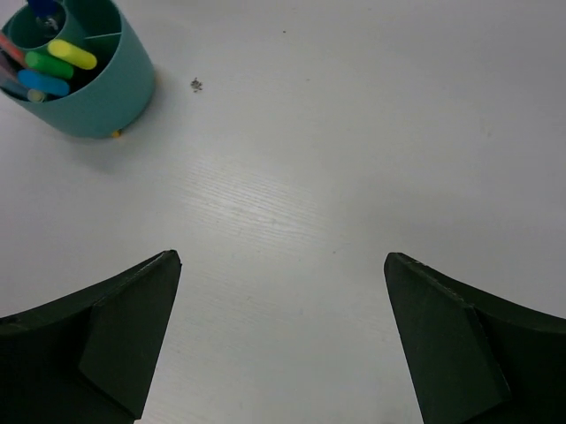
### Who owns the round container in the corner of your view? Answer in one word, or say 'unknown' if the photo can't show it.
Unknown

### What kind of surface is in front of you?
It is a plain, smooth, pale grey or white surface with a few small marks.

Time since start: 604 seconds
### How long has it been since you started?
604 seconds

### What depth does the camera see the tub at x=106, y=97 at? Round it. Answer in a sentence.
The distance between the camera and the tub at x=106, y=97 comes out to 36 cm.

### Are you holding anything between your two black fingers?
No, there is nothing between my fingers.

